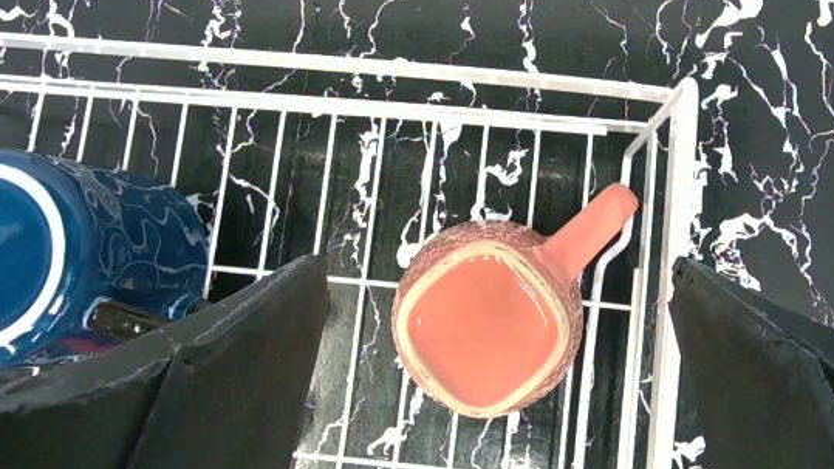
Q: If someone blew on the blue mug seen at (101, 245) from the side facing away from the middle of the photo, which way would it drift in the image, right or left?
A: right
Q: For an observer opposite the camera and looking at it, does the salmon-pink cup seen at (486, 310) appear to the right of the blue mug seen at (101, 245)?
A: no
